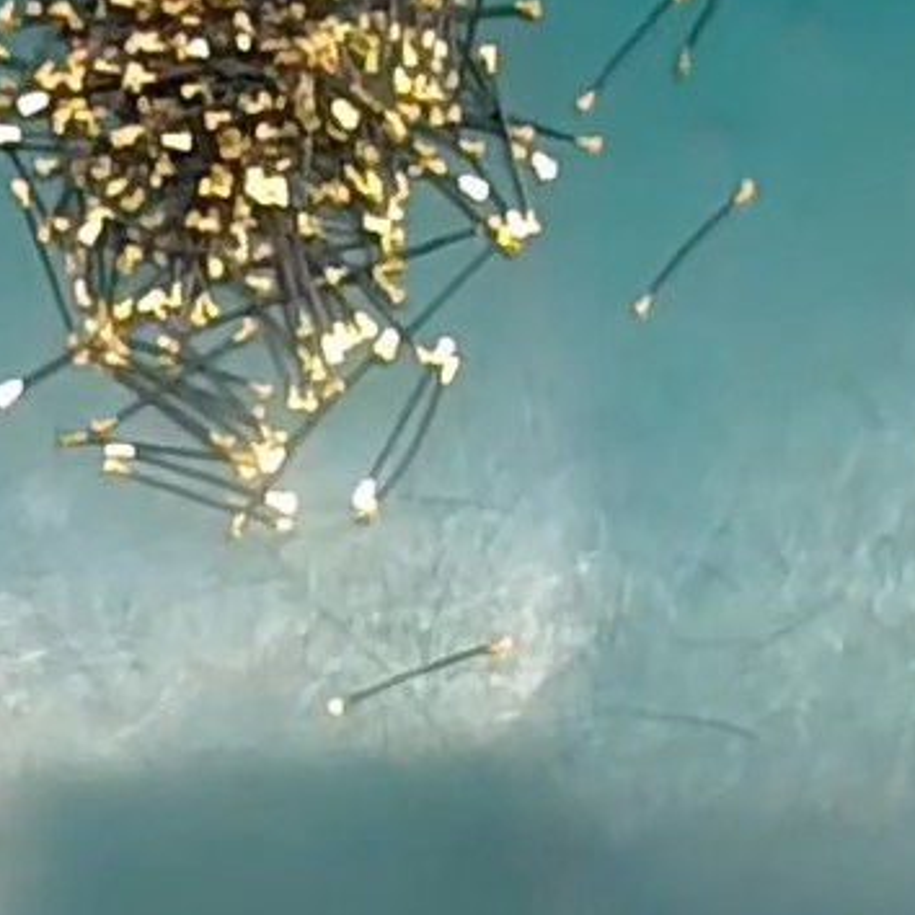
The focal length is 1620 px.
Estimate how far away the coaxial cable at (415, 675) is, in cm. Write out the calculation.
Opposite edges: (326, 710), (513, 643)
True size ≈ 2.8 cm
Size in the image = √((513 − 326)² + (710 − 643)²) = 199 px
Distance = focal length × true size / size in the image = 1620 × 2.8 / 199 = 22.8 cm
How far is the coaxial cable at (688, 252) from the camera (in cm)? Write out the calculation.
Opposite edges: (755, 182), (632, 314)
True size ≈ 2.6 cm
Size in the image = √((755 − 632)² + (314 − 182)²) = 180 px
Distance = focal length × true size / size in the image = 1620 × 2.6 / 180 = 23.4 cm
